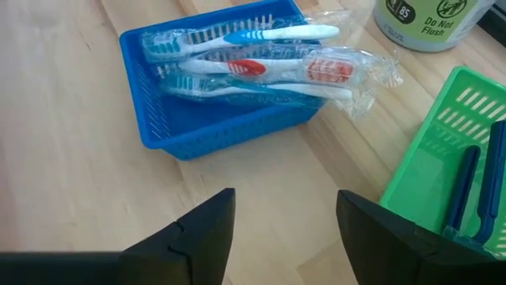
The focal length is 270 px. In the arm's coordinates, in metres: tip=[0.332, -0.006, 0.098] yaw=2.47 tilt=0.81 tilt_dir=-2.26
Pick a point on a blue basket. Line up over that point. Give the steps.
Blue basket: at (173, 118)
Going straight down, the gripper lands at: (276, 239)
Error right in the image ≈ -0.092 m
Error up in the image ≈ 0.103 m
Image right, in the arm's axes = (cos(yaw), sin(yaw)) = (cos(2.47), sin(2.47)) = (-0.783, 0.622)
Image up, in the arm's axes = (-sin(yaw), cos(yaw)) = (-0.622, -0.783)
Move = error right × image right + error up × image up = -0.092 × (-0.783, 0.622) + 0.103 × (-0.622, -0.783) = (0.008, -0.138) m
New position = tip + move = (0.332, -0.006) + (0.008, -0.138) = (0.340, -0.144) m
Distance to move = √(0.008² + (-0.138)²) = 0.138 m
Lined up already (within 0.02 m)? 0.138 ≥ 0.02, so no
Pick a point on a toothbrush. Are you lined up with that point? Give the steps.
Toothbrush: at (166, 46)
Going straight down, the gripper lands at: (276, 239)
Error right in the image ≈ -0.090 m
Error up in the image ≈ 0.139 m
Image right, in the arm's axes = (cos(yaw), sin(yaw)) = (cos(2.47), sin(2.47)) = (-0.783, 0.622)
Image up, in the arm's axes = (-sin(yaw), cos(yaw)) = (-0.622, -0.783)
Move = error right × image right + error up × image up = -0.090 × (-0.783, 0.622) + 0.139 × (-0.622, -0.783) = (-0.016, -0.165) m
New position = tip + move = (0.332, -0.006) + (-0.016, -0.165) = (0.316, -0.171) m
Distance to move = √((-0.016)² + (-0.165)²) = 0.166 m
Lined up (within 0.02 m)? 0.166 ≥ 0.02, so no
